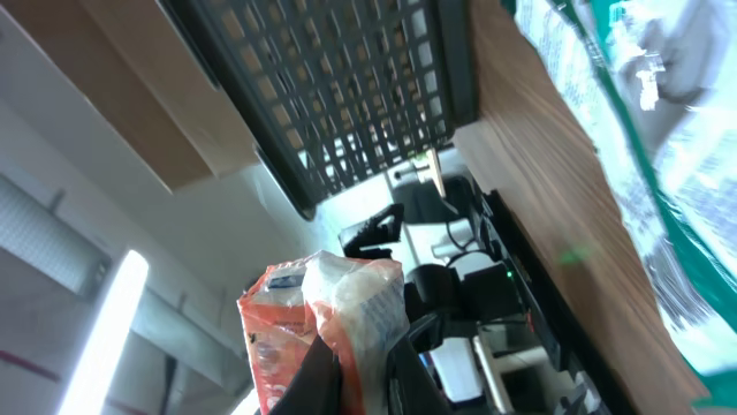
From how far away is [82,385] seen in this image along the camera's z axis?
146.3 cm

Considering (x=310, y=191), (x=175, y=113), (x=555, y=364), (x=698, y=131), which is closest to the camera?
(x=698, y=131)

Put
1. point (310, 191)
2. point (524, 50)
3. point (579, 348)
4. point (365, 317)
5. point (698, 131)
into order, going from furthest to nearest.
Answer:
point (310, 191), point (579, 348), point (524, 50), point (698, 131), point (365, 317)

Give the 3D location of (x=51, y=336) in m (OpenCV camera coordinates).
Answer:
(-1.557, 0.644, 1.834)

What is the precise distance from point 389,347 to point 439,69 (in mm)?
413

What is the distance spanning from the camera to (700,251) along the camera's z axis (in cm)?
11.8

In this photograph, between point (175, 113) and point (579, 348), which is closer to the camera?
point (579, 348)

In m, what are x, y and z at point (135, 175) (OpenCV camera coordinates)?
(-1.402, -0.185, 2.264)

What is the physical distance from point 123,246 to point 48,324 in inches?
23.38

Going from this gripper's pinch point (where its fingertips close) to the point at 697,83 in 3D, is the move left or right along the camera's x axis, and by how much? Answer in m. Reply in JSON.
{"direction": "right", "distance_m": 0.091}

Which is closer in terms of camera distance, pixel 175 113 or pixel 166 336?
pixel 175 113

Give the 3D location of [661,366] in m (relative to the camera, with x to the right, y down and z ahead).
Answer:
(0.194, 0.105, 0.242)

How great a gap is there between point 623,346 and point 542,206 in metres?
0.137

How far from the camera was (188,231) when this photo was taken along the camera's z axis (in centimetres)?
253.5

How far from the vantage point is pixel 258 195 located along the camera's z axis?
241.6 centimetres

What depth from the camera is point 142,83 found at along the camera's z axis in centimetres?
80.7

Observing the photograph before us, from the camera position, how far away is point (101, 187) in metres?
2.275

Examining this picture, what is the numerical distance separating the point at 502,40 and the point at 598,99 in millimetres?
171

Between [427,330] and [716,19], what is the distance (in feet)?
0.966

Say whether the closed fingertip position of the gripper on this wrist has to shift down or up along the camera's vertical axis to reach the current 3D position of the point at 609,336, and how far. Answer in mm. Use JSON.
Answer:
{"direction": "down", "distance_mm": 74}

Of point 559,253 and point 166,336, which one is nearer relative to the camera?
point 559,253

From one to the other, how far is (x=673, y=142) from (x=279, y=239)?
2600 mm

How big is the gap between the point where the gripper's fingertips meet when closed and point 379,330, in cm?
1.7

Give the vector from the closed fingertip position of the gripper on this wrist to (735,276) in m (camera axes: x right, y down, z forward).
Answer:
(0.106, -0.015, 0.012)

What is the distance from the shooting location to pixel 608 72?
15.5 cm

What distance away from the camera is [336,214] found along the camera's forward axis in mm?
2592

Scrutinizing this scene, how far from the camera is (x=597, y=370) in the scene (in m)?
0.339
